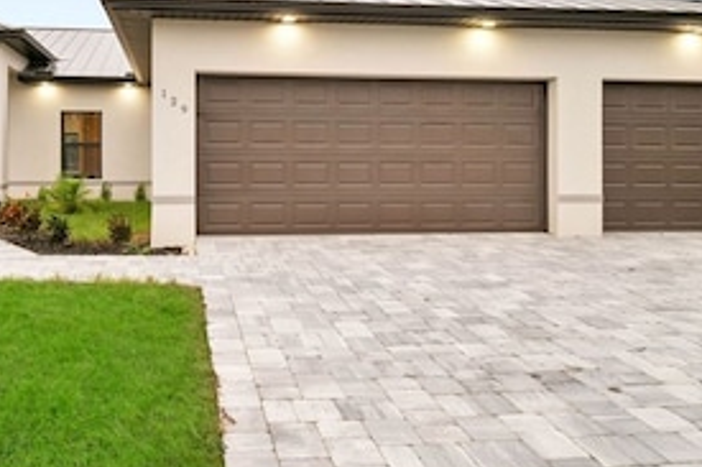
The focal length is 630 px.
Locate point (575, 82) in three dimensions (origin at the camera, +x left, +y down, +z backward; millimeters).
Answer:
(-3329, -2400, -10214)

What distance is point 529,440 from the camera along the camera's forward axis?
12.1 feet

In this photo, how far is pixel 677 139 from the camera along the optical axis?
11.0 metres

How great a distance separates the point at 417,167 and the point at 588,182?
8.71ft

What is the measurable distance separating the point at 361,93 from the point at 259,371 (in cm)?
604

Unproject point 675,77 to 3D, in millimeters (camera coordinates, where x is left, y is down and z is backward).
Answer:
(-4920, -2543, -10673)

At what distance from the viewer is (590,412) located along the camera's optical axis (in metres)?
4.12

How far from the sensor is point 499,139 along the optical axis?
33.6ft

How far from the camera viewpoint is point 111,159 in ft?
48.2

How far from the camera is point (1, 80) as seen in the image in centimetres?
1166

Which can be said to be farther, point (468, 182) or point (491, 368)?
point (468, 182)

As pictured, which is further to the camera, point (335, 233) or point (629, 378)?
point (335, 233)

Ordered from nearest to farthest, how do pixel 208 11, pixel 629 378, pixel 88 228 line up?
pixel 629 378, pixel 208 11, pixel 88 228

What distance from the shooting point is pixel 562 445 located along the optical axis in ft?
12.0

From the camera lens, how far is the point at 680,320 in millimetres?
6150

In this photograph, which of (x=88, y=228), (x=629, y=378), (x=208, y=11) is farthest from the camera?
(x=88, y=228)

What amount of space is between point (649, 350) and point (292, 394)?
9.21 feet

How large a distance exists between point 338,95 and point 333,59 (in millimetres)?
556

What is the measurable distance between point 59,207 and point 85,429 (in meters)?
9.69

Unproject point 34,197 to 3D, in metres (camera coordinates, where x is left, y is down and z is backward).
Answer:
(7.58, -0.84, -13.88)

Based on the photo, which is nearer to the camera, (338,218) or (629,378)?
(629,378)

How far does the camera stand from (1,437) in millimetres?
3118

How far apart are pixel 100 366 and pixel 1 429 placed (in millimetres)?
923
